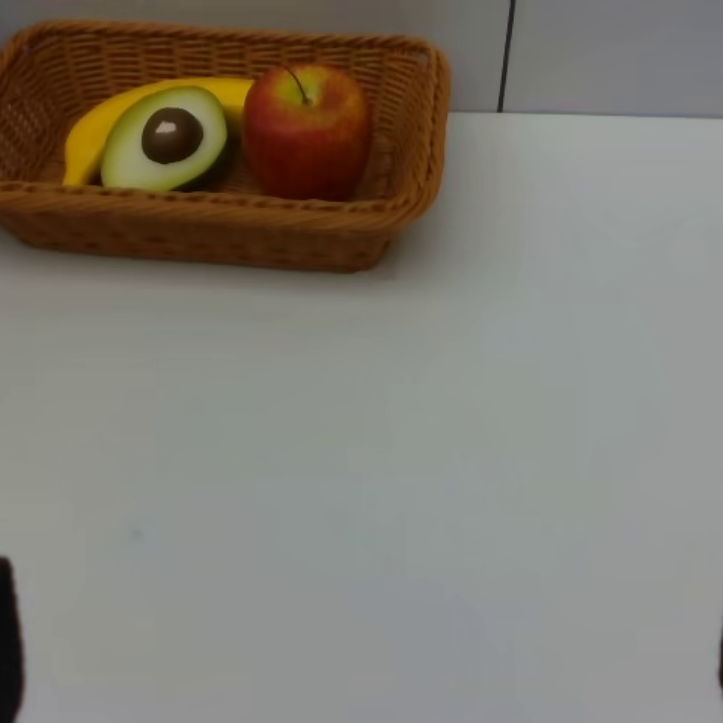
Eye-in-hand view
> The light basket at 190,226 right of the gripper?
No
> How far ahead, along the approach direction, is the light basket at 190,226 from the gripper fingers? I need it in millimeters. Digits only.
431
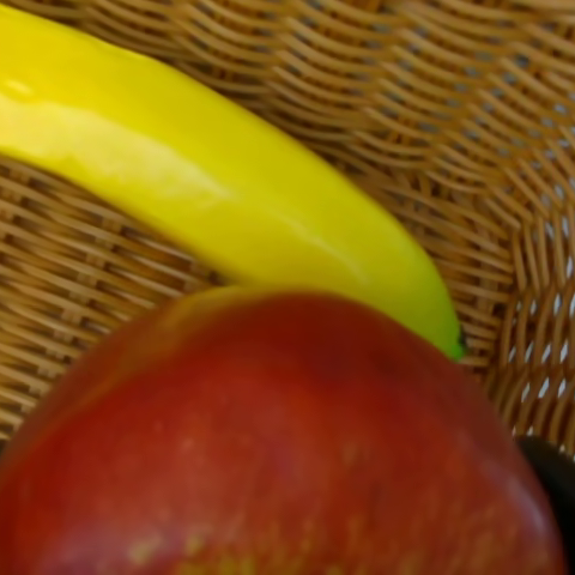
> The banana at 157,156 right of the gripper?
No
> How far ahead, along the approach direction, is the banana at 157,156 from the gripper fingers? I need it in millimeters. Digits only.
49
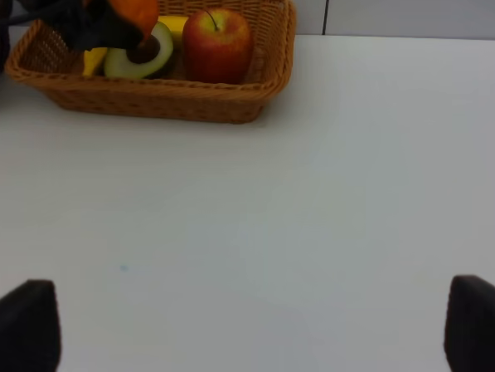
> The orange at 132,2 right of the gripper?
No
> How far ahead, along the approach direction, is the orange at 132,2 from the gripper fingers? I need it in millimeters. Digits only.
409
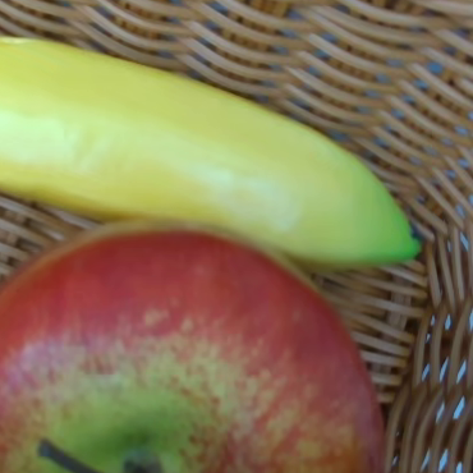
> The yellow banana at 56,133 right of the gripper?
No
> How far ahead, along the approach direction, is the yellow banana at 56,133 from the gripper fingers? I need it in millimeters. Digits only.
54
